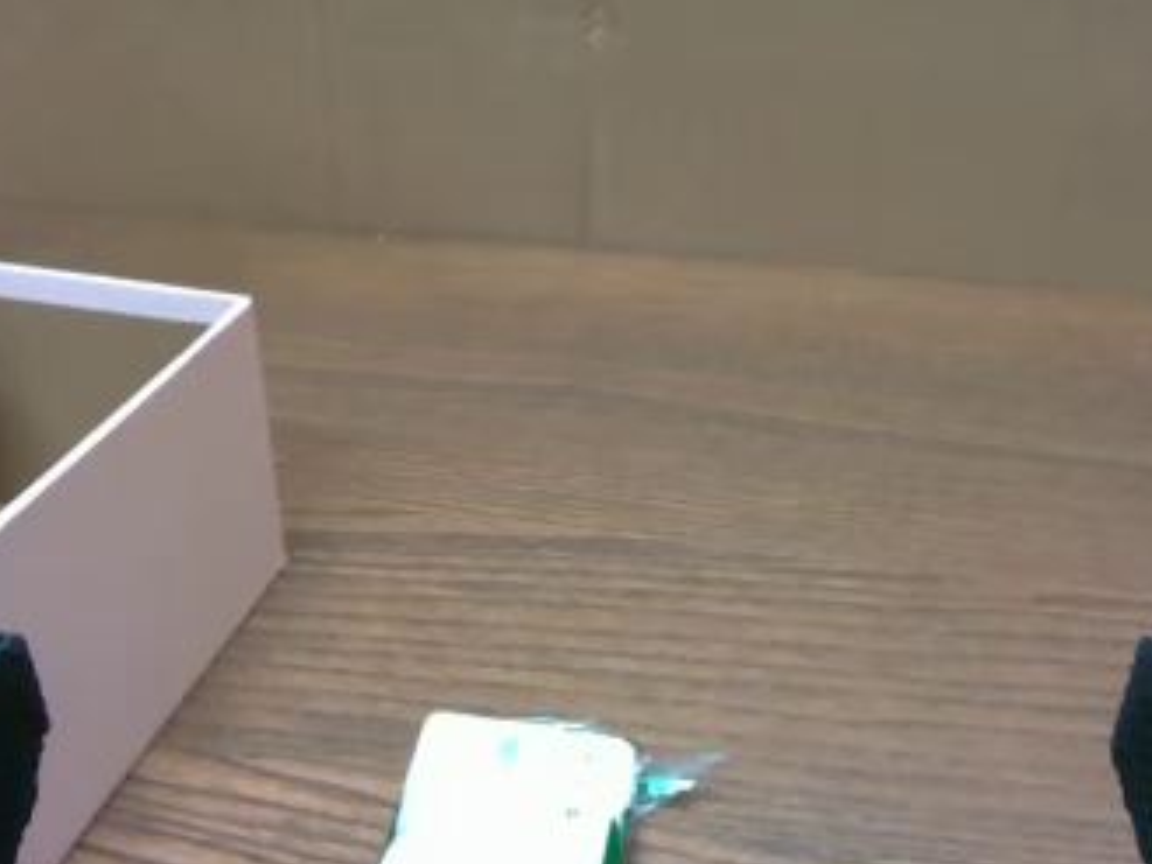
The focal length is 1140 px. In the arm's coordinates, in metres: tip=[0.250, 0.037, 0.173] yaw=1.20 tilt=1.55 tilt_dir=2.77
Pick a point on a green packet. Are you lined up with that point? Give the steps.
Green packet: pixel (530, 792)
Spot straight below the gripper: below the picture
Error right in the picture ≈ -0.008 m
Error up in the picture ≈ 0.128 m
Picture right, in the arm's axes = (cos(yaw), sin(yaw)) = (cos(1.20), sin(1.20)) = (0.362, 0.932)
Picture up, in the arm's axes = (-sin(yaw), cos(yaw)) = (-0.932, 0.362)
Move = error right * picture right + error up * picture up = -0.008 * (0.362, 0.932) + 0.128 * (-0.932, 0.362) = (-0.122, 0.039) m
Goal = tip + move = (0.250, 0.037) + (-0.122, 0.039) = (0.128, 0.076) m
Distance to move = sqrt((-0.122)^2 + 0.039^2) = 0.128 m
Lined up (within 0.02 m)? 0.128 >= 0.02, so no
